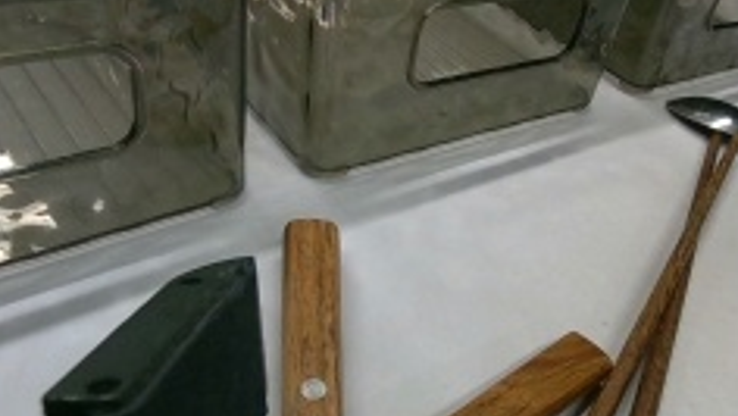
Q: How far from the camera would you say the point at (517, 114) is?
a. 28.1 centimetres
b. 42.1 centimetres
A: a. 28.1 centimetres
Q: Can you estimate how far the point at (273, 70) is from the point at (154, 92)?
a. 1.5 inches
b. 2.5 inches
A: b. 2.5 inches
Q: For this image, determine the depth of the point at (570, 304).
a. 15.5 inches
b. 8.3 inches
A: b. 8.3 inches
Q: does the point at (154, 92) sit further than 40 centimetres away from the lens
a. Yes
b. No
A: b. No
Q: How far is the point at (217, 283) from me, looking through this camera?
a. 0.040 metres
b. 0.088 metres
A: b. 0.088 metres
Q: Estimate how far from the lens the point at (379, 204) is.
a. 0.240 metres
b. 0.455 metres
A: a. 0.240 metres
